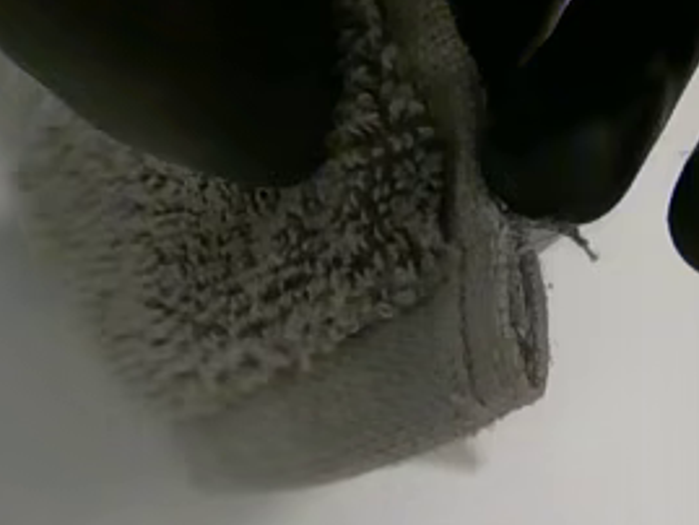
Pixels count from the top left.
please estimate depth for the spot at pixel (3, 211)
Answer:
around 0.252 m
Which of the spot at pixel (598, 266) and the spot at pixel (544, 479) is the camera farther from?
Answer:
the spot at pixel (598, 266)
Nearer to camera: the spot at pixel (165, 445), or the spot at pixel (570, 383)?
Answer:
the spot at pixel (165, 445)
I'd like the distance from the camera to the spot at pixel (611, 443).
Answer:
around 0.363 m
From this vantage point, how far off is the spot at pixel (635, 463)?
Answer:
around 0.368 m
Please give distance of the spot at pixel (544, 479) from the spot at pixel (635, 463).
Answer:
around 0.051 m
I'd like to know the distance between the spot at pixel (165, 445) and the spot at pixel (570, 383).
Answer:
around 0.160 m
